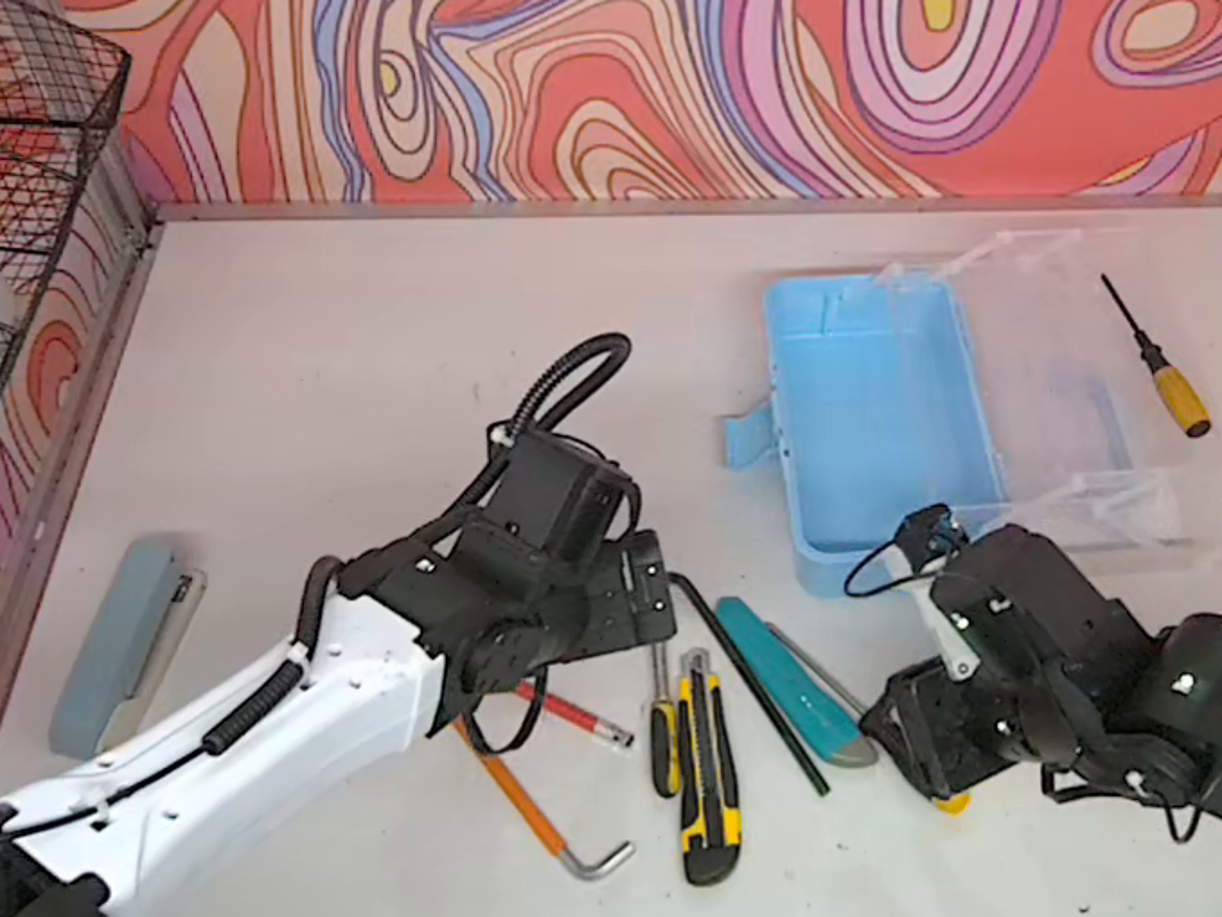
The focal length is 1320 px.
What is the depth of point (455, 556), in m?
0.666
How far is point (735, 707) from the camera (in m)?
0.926
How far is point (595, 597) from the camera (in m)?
0.775
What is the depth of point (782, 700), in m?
0.918
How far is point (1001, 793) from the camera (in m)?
0.890
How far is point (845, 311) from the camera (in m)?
1.112
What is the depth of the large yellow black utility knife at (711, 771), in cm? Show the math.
Endpoints: (711, 657), (711, 885)
Real size ~ 15.2 cm
Apparent size = 885 - 657 = 228 px
Distance = focal length * real size / apparent size = 1320 * 15.2 / 228 = 88.0 cm
